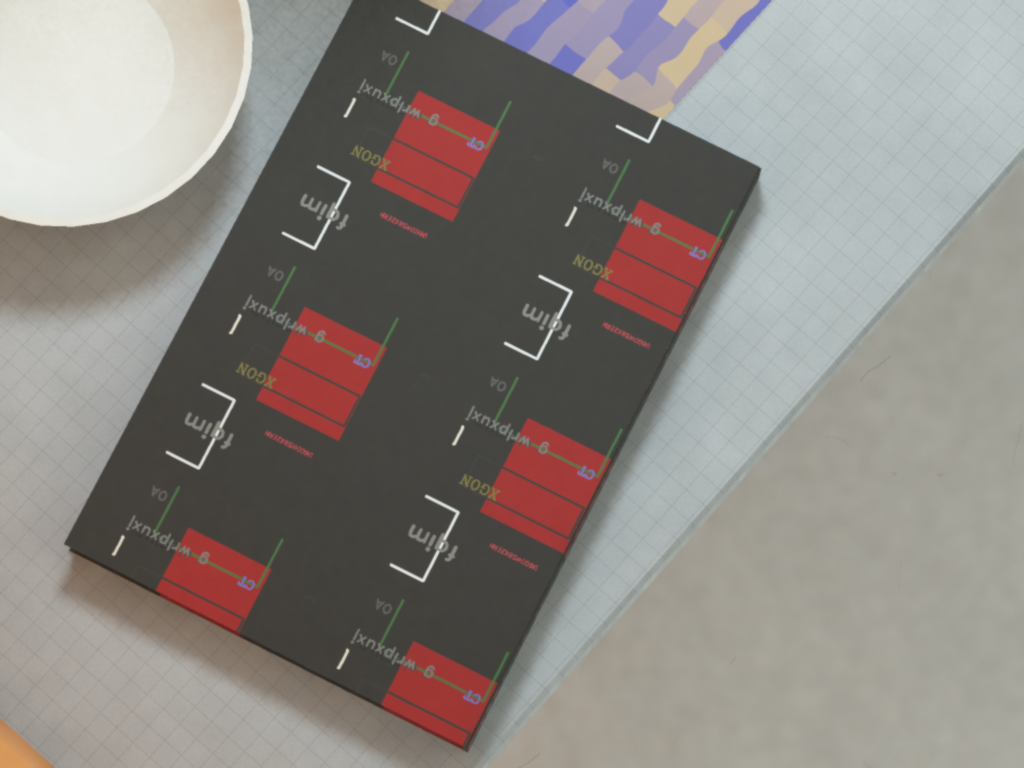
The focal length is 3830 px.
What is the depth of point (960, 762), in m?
2.347
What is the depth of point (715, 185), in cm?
146.3
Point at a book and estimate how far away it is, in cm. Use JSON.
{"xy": [414, 363], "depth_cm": 145.0}
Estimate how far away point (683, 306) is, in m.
1.454
